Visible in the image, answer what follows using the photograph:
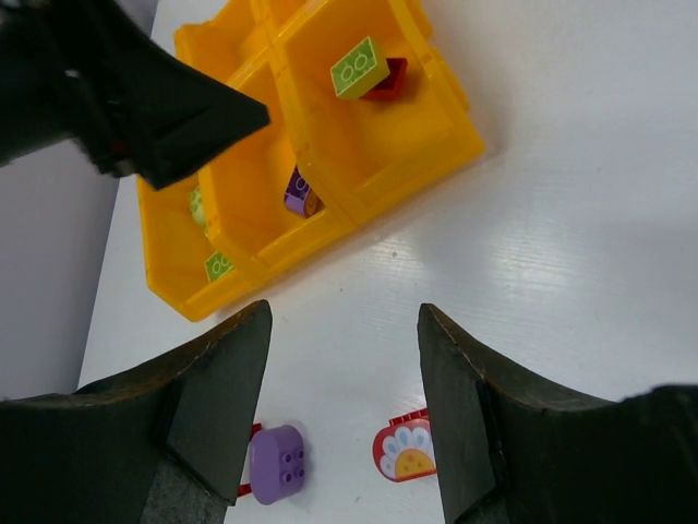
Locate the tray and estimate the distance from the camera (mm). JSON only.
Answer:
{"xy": [447, 143], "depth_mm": 312}

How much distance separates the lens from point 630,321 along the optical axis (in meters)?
0.265

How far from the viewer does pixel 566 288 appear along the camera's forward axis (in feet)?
0.950

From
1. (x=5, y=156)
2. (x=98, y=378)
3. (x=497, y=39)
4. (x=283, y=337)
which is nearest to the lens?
(x=5, y=156)

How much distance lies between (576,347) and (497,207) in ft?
0.373

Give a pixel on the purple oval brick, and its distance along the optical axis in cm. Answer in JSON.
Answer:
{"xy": [275, 462], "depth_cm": 37.8}

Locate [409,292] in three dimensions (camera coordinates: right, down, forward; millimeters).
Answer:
(43, 27, 359)

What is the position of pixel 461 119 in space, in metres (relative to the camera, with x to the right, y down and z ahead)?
(0.073, -0.098, 0.298)

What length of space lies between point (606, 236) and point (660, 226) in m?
0.030

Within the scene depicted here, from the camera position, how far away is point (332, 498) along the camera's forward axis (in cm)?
37.4

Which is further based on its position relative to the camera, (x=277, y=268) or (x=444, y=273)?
(x=277, y=268)

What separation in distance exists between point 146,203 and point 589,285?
0.452 m

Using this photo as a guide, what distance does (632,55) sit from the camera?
286mm

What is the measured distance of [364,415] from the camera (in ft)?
1.205

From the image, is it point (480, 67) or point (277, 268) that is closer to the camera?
point (480, 67)

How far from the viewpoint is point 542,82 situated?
1.046 feet

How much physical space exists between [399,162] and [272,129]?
0.668 feet

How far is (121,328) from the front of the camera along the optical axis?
63.1cm

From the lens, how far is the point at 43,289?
67.4 centimetres
